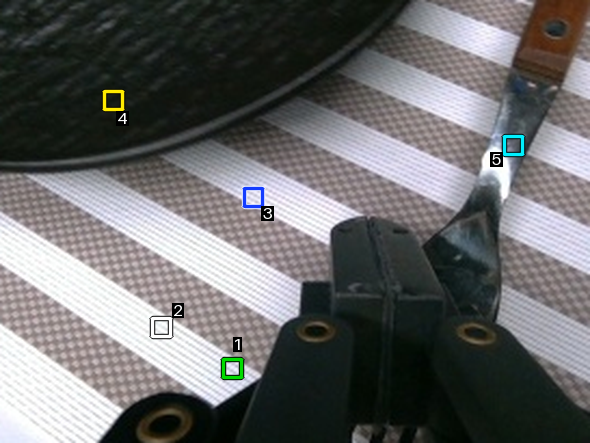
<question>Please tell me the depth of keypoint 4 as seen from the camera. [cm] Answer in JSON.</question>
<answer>{"estimate_cm": 11.9}</answer>
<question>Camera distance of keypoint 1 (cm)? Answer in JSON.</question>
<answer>{"estimate_cm": 11.1}</answer>
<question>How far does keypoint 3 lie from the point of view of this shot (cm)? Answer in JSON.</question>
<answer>{"estimate_cm": 12.4}</answer>
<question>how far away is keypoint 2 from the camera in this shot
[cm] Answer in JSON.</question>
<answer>{"estimate_cm": 11.7}</answer>
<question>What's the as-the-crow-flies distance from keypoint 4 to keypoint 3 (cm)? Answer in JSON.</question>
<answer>{"estimate_cm": 4.2}</answer>
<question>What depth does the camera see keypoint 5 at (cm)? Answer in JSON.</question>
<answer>{"estimate_cm": 11.6}</answer>
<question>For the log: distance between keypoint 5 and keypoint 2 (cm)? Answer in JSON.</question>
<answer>{"estimate_cm": 9.9}</answer>
